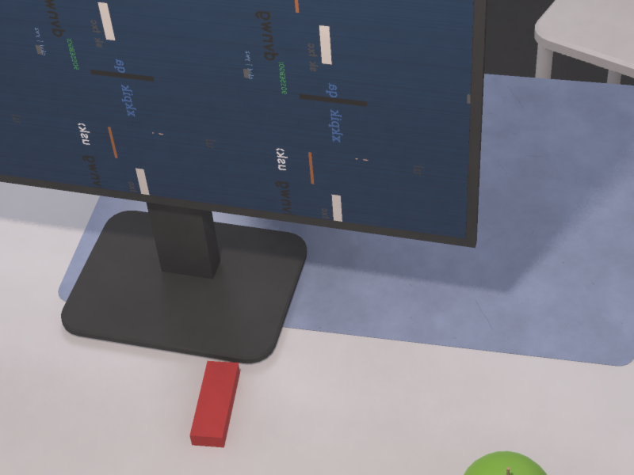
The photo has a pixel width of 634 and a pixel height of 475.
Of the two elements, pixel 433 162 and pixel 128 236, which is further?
pixel 128 236

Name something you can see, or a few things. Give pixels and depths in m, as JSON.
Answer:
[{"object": "block", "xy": [215, 404], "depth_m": 1.160}]

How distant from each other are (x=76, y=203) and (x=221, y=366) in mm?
300

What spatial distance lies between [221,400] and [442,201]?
27.5 cm

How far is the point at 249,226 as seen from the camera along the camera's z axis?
132.0 centimetres

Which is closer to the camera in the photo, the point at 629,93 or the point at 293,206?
the point at 293,206

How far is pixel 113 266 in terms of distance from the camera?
1293 mm

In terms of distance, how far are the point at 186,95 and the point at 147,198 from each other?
14.8 cm

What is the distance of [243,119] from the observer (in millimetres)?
1087

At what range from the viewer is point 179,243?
1.245 metres

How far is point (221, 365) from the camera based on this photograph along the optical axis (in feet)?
3.906

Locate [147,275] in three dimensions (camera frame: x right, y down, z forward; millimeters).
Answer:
(-171, 39, 1281)

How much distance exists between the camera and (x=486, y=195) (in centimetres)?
134.5

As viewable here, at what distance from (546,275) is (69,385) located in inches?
18.83

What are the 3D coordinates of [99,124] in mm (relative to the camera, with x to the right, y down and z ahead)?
(-195, -101, 1136)

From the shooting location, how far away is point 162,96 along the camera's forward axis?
109.1 centimetres

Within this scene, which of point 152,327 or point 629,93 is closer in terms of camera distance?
point 152,327

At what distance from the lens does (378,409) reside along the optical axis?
45.81 inches
